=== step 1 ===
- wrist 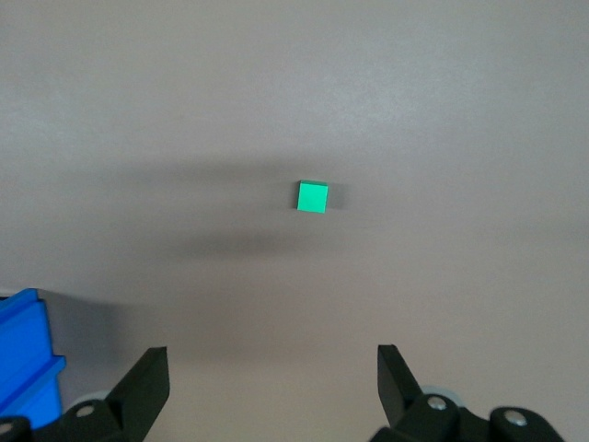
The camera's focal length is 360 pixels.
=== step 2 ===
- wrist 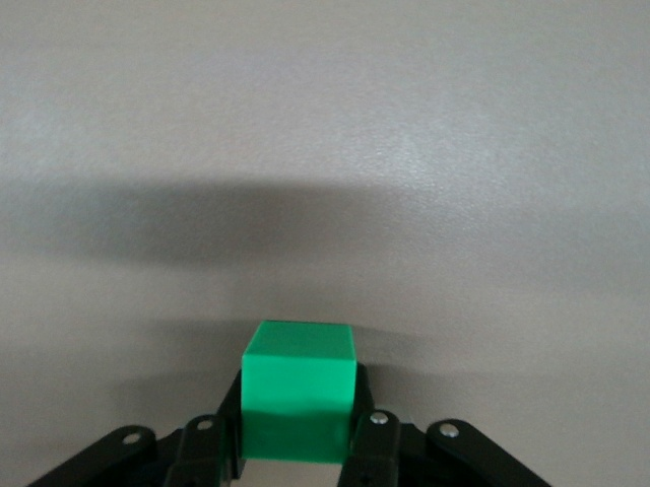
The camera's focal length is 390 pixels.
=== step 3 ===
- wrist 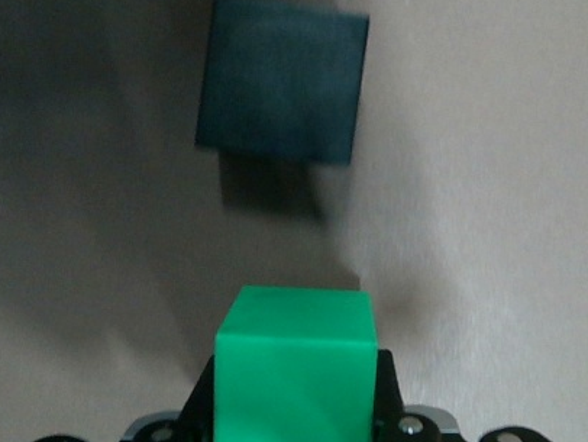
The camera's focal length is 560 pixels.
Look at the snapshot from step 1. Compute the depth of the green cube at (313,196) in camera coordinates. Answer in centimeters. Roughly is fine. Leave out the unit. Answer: 46
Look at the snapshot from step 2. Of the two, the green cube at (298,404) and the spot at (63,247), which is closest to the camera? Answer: green cube at (298,404)
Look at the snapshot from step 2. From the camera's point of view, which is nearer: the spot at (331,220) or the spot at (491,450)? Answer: spot at (491,450)
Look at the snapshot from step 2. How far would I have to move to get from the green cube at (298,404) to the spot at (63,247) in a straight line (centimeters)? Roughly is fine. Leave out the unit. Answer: 11
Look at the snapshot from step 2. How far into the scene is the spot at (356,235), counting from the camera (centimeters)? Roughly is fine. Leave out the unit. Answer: 15
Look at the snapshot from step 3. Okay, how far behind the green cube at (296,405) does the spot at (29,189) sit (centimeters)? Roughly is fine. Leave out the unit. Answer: 4
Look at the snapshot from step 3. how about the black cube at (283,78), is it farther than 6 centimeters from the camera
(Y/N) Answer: Y
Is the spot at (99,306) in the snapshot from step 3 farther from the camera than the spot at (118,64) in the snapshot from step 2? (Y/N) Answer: Y
